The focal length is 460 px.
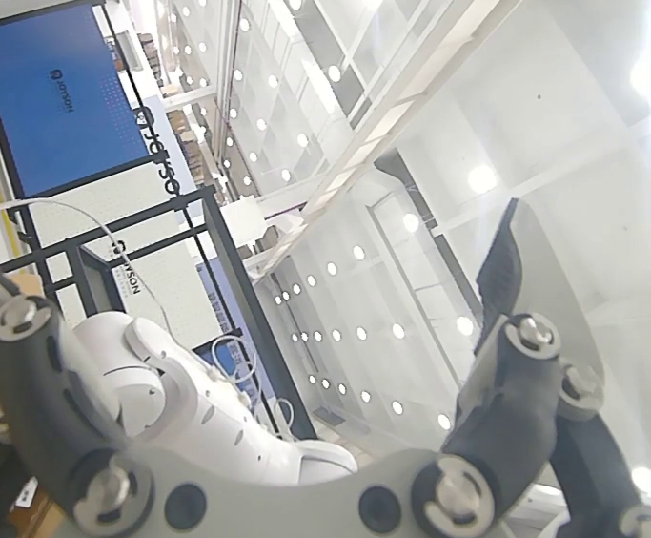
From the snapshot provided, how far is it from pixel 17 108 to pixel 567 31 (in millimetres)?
5123

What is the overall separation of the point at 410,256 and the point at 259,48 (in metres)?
3.395

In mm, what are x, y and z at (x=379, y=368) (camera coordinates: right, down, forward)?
(779, 1426, 7078)

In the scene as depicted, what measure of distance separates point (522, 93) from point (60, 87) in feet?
15.017

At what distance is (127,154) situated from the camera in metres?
3.168

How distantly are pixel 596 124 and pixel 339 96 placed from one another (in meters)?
2.839

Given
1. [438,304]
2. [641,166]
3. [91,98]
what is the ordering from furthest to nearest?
[438,304] > [641,166] > [91,98]

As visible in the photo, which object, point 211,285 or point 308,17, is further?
point 308,17

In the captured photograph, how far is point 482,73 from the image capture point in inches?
201.45

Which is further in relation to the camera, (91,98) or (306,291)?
(306,291)

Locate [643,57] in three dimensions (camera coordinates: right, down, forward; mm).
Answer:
(2986, -1937, 4097)

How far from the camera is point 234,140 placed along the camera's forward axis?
603.9cm

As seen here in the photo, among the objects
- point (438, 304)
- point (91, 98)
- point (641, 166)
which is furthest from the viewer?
point (438, 304)

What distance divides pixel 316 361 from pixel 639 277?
417.2 centimetres

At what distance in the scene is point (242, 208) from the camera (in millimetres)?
6005

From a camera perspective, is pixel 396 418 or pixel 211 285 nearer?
pixel 211 285

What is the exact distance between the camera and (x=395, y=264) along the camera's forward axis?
20.896ft

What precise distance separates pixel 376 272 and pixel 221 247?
221.26 inches

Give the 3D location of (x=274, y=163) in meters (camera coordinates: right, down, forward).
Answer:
(-0.718, -1.466, 6.268)

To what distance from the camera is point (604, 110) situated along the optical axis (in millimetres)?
4397

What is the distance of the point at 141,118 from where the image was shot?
333.0 cm

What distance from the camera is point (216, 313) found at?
3.239 meters

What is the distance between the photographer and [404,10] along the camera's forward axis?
4869mm
